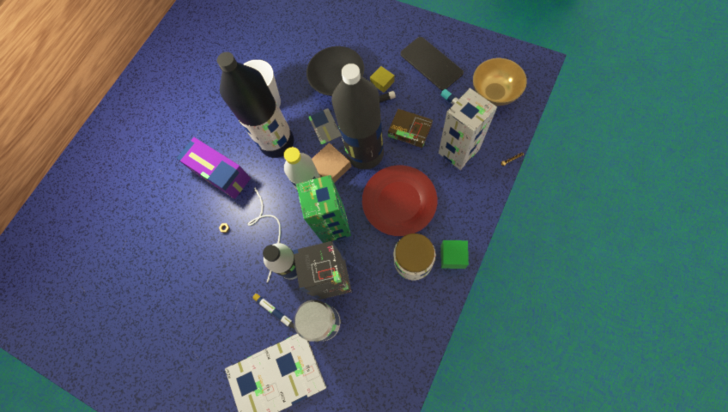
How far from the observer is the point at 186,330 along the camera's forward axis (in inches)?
34.50

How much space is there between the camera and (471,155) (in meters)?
0.924

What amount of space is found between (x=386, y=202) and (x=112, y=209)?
0.662 metres

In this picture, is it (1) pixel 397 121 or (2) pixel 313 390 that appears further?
(1) pixel 397 121

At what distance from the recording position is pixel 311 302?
76.4 centimetres

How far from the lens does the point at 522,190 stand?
169.9 cm

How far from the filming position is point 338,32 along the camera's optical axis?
1090 mm

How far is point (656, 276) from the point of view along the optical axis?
1550 millimetres

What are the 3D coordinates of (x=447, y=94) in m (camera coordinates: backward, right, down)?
(-0.983, 0.202, -0.268)

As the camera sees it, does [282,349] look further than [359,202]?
No

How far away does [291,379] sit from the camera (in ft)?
2.681

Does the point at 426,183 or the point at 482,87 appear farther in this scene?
the point at 482,87

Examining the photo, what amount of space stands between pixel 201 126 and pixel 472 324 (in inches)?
46.17

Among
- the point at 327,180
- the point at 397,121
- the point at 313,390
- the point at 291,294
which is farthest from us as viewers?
the point at 397,121

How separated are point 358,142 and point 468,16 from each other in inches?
59.53

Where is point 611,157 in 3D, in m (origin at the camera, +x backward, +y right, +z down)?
(-1.712, 1.041, -0.204)

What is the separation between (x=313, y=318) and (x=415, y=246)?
0.775ft

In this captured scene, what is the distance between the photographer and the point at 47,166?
102.3 cm

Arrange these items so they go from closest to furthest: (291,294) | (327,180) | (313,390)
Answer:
1. (327,180)
2. (313,390)
3. (291,294)

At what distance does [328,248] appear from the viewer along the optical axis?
71.5 cm

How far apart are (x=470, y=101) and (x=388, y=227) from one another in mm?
312

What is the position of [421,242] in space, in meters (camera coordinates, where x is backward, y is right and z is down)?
(-0.793, 0.113, 0.071)

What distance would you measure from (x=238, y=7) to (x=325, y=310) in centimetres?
89.4
